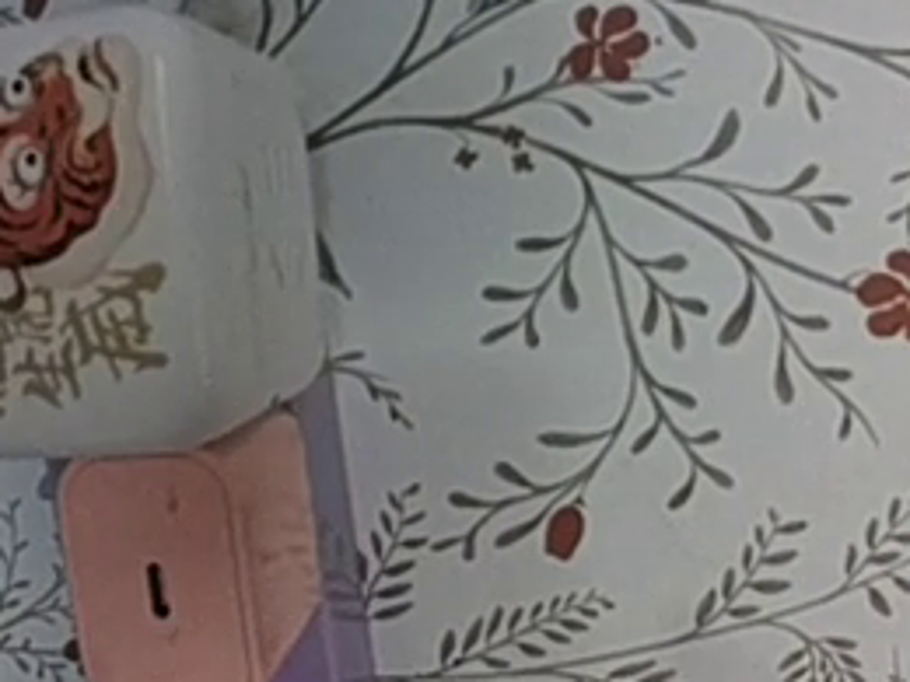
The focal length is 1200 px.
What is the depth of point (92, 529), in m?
0.162
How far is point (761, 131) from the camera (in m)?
0.219
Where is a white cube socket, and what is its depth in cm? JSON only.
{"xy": [75, 201], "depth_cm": 14.3}
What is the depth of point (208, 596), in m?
0.160
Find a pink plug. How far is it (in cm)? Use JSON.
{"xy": [194, 550], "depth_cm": 16.0}
